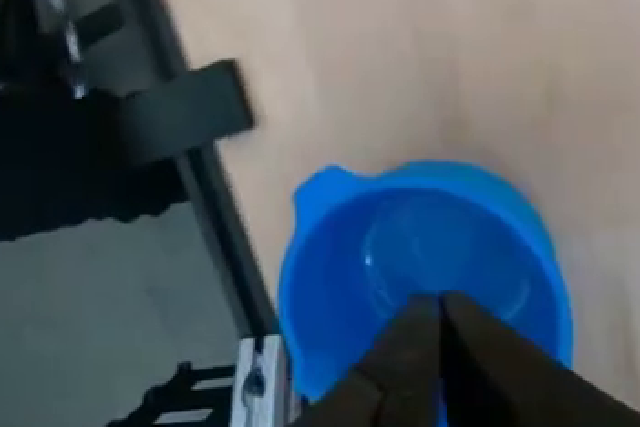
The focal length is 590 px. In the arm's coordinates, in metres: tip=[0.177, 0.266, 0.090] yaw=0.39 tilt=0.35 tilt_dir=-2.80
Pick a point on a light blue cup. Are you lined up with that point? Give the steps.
Light blue cup: at (433, 229)
Going straight down, the gripper lands at: (504, 182)
Gap right in the image ≈ -0.022 m
Gap up in the image ≈ -0.018 m
Image right, in the arm's axes = (cos(yaw), sin(yaw)) = (cos(0.39), sin(0.39)) = (0.925, 0.380)
Image up, in the arm's axes = (-sin(yaw), cos(yaw)) = (-0.380, 0.925)
Move = gap right × image right + gap up × image up = -0.022 × (0.925, 0.380) + (-0.018) × (-0.380, 0.925) = (-0.014, -0.025) m
Target = tip + move = (0.177, 0.266) + (-0.014, -0.025) = (0.163, 0.241) m
Distance to move = √((-0.014)² + (-0.025)²) = 0.029 m
Lined up (within 0.02 m)? 0.029 ≥ 0.02, so no
